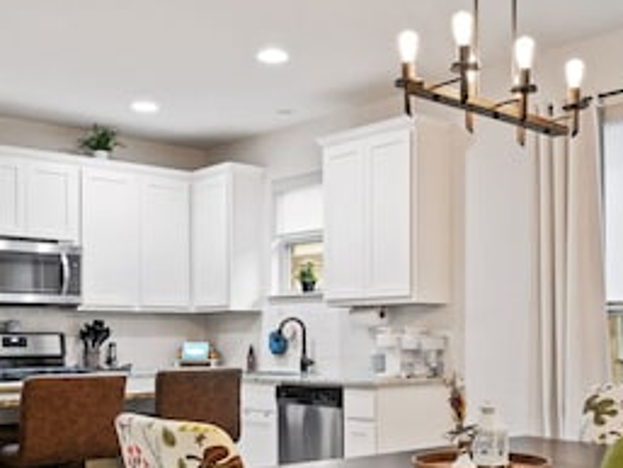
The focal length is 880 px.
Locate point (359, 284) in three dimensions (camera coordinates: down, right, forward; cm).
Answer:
(32, 30, 541)

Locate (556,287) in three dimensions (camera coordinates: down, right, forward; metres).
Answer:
(0.28, 1.25, 4.46)

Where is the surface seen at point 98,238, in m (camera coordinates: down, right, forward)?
(0.05, -1.52, 6.42)

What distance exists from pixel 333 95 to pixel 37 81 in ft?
5.90

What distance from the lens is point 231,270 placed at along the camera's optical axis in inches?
259

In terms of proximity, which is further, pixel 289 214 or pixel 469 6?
pixel 289 214

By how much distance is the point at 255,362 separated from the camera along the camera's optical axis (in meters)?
6.63

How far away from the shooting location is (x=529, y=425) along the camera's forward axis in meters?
4.55

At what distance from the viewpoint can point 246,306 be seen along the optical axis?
6613 mm

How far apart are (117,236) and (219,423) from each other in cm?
296

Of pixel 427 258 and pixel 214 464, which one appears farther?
pixel 427 258

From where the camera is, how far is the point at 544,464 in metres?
2.55

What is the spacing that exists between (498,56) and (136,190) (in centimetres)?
295

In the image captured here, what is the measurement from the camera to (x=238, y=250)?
6587mm

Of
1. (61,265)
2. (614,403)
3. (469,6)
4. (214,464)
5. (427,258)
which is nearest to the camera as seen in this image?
(214,464)

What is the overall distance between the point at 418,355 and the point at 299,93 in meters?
1.82

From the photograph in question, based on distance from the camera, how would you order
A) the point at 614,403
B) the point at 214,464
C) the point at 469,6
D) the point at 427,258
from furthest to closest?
1. the point at 427,258
2. the point at 469,6
3. the point at 614,403
4. the point at 214,464

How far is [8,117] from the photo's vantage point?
6.43 meters

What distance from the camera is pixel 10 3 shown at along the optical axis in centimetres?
425

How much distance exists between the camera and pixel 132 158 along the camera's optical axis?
23.1 ft

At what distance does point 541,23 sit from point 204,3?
1630 millimetres

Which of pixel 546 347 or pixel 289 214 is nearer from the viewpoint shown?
pixel 546 347

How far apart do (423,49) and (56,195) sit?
112 inches
